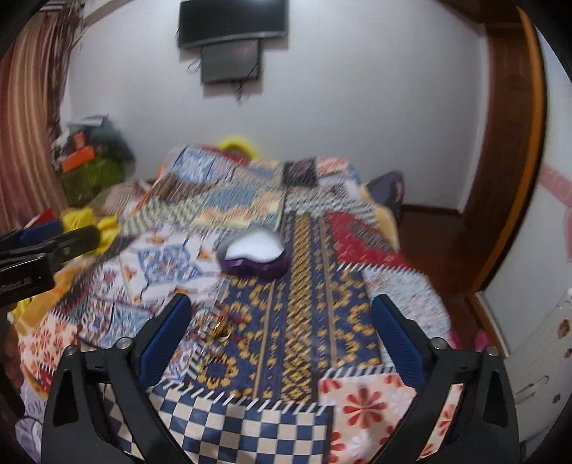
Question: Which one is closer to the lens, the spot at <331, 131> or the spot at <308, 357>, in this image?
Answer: spot at <308, 357>

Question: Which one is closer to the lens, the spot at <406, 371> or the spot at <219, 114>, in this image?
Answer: spot at <406, 371>

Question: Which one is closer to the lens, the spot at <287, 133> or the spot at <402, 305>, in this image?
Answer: spot at <402, 305>

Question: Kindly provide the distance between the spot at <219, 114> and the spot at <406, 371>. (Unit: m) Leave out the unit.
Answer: 1.628

